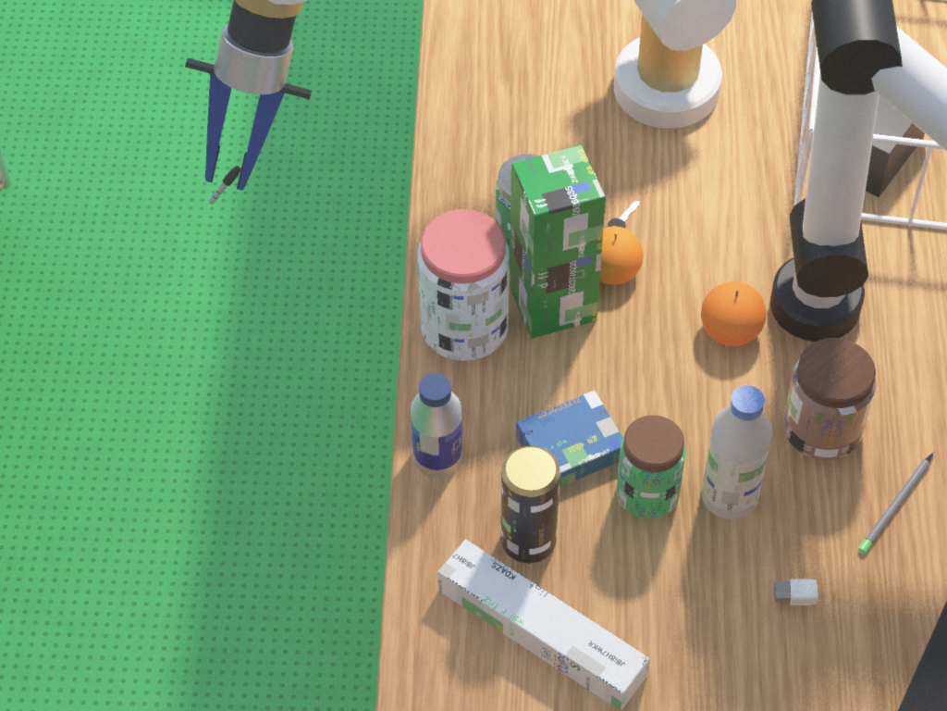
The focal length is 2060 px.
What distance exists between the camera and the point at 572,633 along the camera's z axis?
1.872 meters

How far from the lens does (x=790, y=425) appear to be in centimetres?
200.4

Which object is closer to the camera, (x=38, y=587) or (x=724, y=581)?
(x=724, y=581)

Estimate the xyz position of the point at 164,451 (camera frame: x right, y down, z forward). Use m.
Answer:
(-0.433, 0.134, 2.877)

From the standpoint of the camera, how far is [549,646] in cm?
186.6

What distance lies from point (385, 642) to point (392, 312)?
3.766 ft

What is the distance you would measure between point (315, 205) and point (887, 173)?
1162 mm

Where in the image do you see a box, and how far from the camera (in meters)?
[543,624], 1.878 meters

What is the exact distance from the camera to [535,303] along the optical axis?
205.1 cm

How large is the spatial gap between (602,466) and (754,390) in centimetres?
20.9

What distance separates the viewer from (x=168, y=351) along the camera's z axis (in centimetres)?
297.3

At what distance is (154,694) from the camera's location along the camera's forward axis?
8.755 ft

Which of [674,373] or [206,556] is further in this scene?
[206,556]

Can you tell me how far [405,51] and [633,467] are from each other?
1.523 m

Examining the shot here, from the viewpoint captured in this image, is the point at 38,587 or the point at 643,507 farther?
the point at 38,587

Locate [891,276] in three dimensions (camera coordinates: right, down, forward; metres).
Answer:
(0.436, -0.082, 2.143)

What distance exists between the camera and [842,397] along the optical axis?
1.931 meters

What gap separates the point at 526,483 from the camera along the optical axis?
1.849 meters
